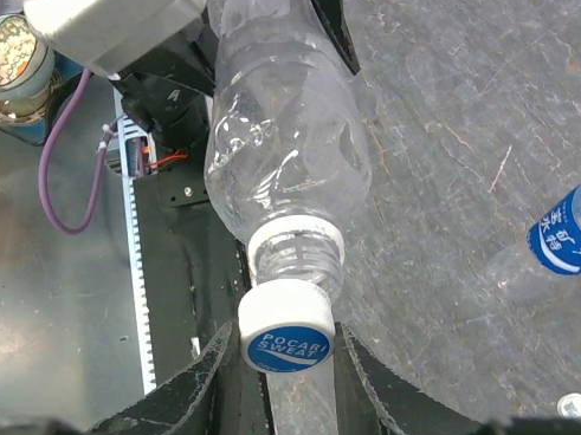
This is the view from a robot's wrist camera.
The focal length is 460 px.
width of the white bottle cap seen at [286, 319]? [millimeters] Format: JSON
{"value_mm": 27}
